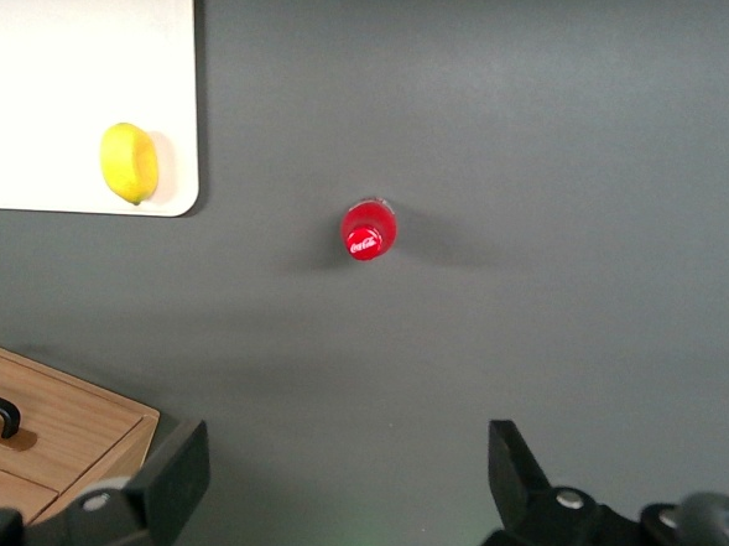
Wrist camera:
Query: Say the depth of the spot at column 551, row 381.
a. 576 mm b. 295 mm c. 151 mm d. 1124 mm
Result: a
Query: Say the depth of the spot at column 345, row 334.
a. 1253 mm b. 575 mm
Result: b
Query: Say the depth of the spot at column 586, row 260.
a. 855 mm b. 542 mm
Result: b
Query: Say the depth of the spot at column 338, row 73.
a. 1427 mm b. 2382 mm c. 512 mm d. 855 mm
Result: c
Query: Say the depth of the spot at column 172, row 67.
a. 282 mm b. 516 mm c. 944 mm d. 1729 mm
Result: b
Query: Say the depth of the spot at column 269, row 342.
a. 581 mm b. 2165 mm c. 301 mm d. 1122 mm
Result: a
